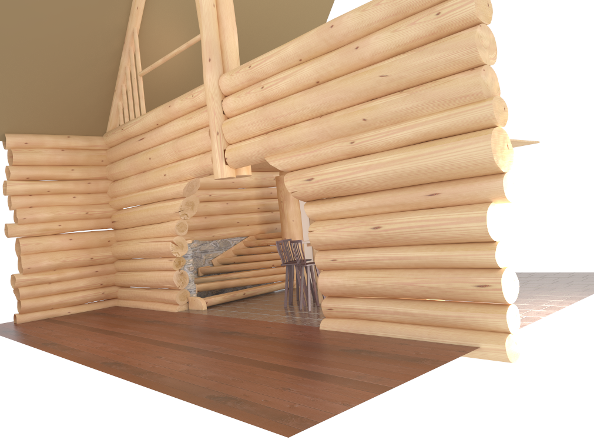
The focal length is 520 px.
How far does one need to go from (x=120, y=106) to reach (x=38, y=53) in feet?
7.25

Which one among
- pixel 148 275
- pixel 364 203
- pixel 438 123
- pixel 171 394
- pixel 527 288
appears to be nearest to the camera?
pixel 171 394

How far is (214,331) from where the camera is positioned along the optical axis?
28.1 feet

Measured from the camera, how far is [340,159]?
762cm

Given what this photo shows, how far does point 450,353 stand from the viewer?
229 inches

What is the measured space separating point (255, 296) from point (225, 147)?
13.9 feet

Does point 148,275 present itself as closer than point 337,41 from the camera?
No

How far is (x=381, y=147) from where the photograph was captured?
6.97 metres

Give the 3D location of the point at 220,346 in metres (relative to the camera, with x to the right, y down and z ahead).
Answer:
(-1.09, 1.75, 7.37)

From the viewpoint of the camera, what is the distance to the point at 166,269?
11.5 m

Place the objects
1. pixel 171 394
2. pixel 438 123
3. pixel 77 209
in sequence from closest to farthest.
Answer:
1. pixel 171 394
2. pixel 438 123
3. pixel 77 209

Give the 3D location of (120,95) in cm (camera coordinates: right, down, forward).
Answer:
(-440, -317, 1299)

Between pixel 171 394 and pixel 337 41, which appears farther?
pixel 337 41

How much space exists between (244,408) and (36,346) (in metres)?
5.76

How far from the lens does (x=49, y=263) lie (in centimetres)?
1239

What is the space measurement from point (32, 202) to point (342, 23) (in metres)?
8.82

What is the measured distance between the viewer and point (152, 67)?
11.7 meters

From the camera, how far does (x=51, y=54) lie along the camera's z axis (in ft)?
38.1

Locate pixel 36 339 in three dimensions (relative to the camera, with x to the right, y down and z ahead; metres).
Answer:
(-4.76, 2.13, 9.54)

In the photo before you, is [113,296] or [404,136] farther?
[113,296]

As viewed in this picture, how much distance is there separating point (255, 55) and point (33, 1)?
5.93 m

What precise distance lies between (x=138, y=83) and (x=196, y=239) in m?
3.94

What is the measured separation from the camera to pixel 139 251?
12.2 metres
